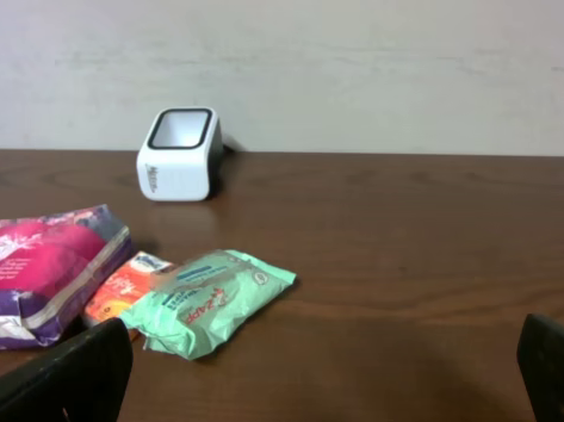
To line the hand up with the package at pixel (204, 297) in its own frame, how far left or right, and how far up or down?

The gripper should go 0.088 meters left and 0.110 meters down.

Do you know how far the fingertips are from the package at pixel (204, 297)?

Around 0.221 meters to the package at pixel (204, 297).

